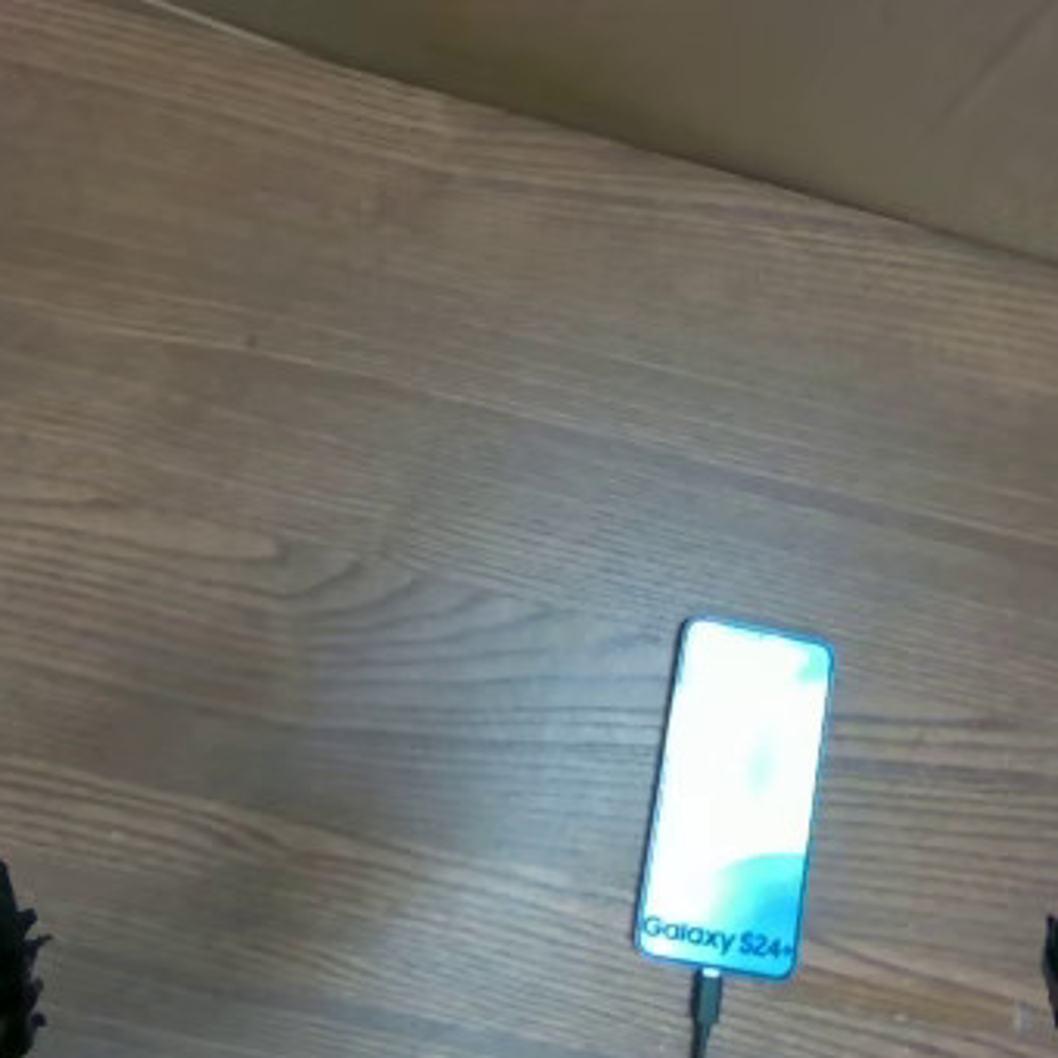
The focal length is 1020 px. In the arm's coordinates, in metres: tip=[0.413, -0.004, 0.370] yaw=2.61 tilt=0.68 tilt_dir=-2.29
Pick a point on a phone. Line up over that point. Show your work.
Phone: at (754, 673)
Going straight down, the gripper lands at: (387, 807)
Error right in the image ~ 0.172 m
Error up in the image ~ 0.063 m
Image right, in the arm's axes = (cos(yaw), sin(yaw)) = (cos(2.61), sin(2.61)) = (-0.862, 0.507)
Image up, in the arm's axes = (-sin(yaw), cos(yaw)) = (-0.507, -0.862)
Move = error right * image right + error up * image up = 0.172 * (-0.862, 0.507) + 0.063 * (-0.507, -0.862) = (-0.180, 0.033) m
Target = tip + move = (0.413, -0.004) + (-0.180, 0.033) = (0.233, 0.029) m
Distance to move = sqrt((-0.180)**2 + 0.033**2) = 0.183 m
Lined up before the move (within 0.02 m)? 0.183 >= 0.02, so no
